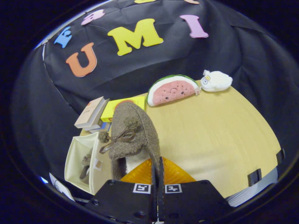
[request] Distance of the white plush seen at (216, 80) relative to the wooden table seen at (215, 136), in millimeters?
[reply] 347
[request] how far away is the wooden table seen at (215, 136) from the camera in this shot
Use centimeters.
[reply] 31
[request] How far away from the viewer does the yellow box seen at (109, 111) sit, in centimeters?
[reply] 56
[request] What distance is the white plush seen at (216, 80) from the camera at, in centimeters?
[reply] 43
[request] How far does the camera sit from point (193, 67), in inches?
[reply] 27
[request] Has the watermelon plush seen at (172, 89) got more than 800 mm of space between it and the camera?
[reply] No.
